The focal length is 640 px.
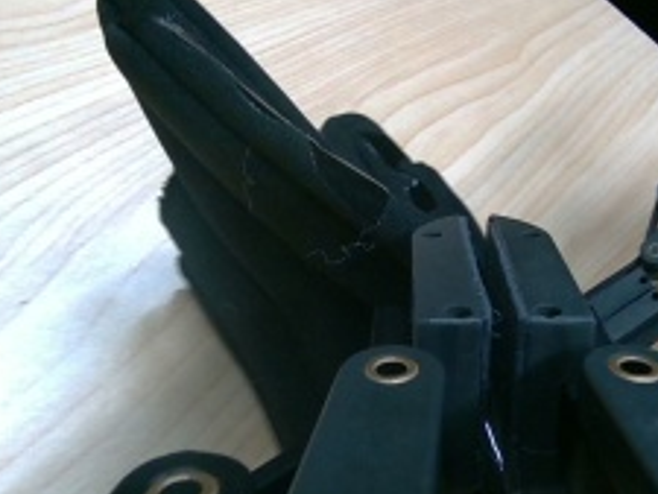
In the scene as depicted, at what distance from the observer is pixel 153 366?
0.177 metres

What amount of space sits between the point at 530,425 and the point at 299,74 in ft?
0.693

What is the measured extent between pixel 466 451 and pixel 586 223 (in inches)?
8.63

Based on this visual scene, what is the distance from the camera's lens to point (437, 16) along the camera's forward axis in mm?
332

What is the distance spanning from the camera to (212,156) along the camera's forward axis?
13.5 centimetres

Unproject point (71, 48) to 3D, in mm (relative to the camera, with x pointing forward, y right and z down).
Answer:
(236, -86, -67)

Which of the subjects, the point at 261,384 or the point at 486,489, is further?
the point at 261,384

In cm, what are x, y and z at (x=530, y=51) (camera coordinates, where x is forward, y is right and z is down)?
(34.7, 11.3, -11.0)

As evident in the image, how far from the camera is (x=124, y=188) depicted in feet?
0.685

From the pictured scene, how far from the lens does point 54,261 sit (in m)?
0.188

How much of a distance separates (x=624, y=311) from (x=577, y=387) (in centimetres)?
13.2

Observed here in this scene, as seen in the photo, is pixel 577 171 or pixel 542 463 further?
pixel 577 171

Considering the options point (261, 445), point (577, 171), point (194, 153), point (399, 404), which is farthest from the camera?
point (577, 171)

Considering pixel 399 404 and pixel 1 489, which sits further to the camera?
pixel 1 489

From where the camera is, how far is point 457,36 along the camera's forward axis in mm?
329

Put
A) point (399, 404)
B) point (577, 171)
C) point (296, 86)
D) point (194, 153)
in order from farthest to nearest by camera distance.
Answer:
1. point (577, 171)
2. point (296, 86)
3. point (194, 153)
4. point (399, 404)

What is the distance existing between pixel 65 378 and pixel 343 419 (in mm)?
122

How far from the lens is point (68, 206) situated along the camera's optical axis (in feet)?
0.654

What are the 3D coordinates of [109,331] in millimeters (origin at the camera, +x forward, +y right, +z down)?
(180, -58, 23)

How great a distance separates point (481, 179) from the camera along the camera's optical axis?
0.267 meters

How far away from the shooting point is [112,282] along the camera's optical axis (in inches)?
7.43

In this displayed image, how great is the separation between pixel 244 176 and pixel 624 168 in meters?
0.249

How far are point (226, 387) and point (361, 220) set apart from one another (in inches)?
3.14
